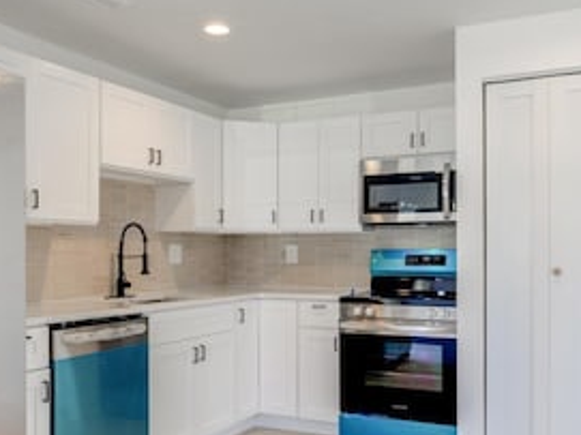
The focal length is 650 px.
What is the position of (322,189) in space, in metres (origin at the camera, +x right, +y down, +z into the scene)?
(0.23, -0.18, 4.49)

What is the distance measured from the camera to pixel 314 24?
3386 millimetres

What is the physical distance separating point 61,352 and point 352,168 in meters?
2.33

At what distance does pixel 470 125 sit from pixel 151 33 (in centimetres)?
174

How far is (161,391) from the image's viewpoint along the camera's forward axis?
3.48 m

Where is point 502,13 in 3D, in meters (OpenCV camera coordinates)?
(1.05, -0.99, 3.25)

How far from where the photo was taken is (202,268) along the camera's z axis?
495 centimetres

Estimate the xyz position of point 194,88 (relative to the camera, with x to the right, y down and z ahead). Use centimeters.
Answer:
(-68, -90, 468)

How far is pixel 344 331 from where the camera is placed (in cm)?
400

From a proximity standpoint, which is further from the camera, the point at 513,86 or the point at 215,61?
the point at 215,61

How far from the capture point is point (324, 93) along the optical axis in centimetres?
480

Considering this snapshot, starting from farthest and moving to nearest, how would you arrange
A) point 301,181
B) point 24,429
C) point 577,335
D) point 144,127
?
point 301,181, point 144,127, point 577,335, point 24,429

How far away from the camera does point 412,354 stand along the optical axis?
379 centimetres

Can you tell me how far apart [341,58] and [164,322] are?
1.88 meters

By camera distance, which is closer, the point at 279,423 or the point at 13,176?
the point at 13,176

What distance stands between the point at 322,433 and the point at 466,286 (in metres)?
1.56

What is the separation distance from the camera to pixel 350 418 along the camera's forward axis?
394cm

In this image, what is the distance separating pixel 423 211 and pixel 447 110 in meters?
0.65

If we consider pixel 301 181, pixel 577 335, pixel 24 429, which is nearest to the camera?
pixel 24 429

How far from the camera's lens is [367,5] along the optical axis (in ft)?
10.3

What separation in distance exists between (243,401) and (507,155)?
2.27 meters

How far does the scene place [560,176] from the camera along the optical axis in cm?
320

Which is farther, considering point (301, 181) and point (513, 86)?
point (301, 181)
